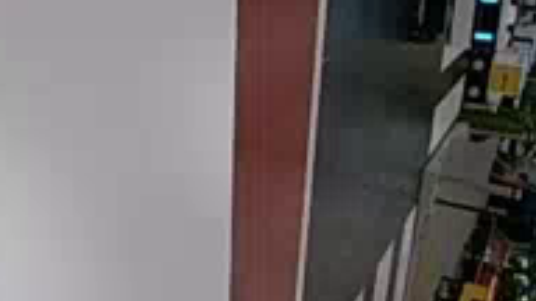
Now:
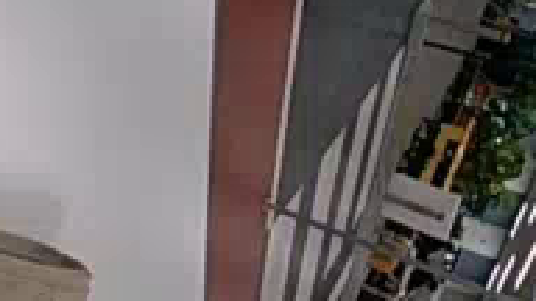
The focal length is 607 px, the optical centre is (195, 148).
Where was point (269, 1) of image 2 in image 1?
[280, 167]
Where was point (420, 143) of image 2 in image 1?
out of view
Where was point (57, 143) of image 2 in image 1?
out of view
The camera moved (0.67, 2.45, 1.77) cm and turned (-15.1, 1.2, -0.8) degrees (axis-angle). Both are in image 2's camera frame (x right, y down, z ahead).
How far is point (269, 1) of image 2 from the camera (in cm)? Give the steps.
In image 1: (280, 167)
Lens distortion: small
Without the rotation = (280, 167) rotated by (15.1, -1.2, 0.8) degrees = (270, 6)
Shift in y = 6 - 1 = 5 px, too small to triangulate
Depth by eye ≈ 272.1 cm
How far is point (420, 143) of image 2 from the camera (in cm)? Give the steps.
In image 1: out of view, so can't triangulate
Depth by eye ≈ 852.8 cm
